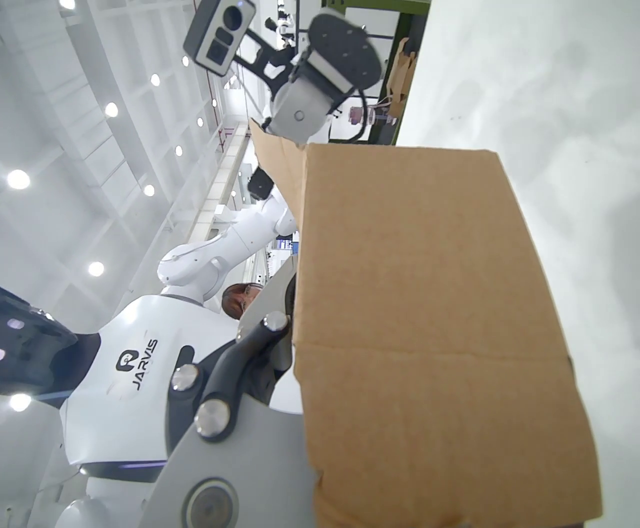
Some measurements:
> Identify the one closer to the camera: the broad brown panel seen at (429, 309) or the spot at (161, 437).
It looks like the broad brown panel seen at (429, 309) is nearer.
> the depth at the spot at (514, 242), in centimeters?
Close to 6.9 centimeters.
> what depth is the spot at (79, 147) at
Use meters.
Somewhere near 3.543 meters.
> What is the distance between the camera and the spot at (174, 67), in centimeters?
The camera is 512.5 centimeters from the spot at (174, 67).
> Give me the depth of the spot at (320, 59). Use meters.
Looks like 0.163 meters.
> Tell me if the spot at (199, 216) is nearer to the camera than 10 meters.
Yes.
